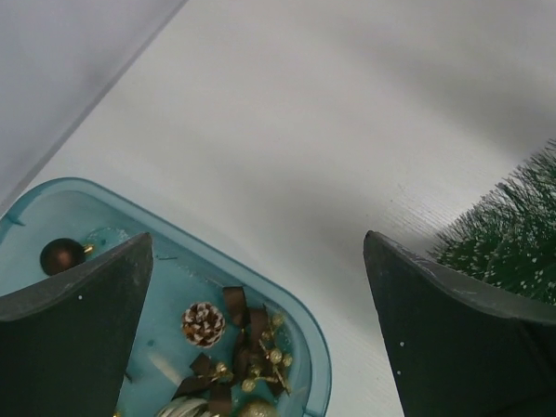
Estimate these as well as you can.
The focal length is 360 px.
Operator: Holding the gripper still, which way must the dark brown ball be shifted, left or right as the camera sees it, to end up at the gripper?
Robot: right
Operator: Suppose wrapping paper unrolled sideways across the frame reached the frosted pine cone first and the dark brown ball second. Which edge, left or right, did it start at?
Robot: right
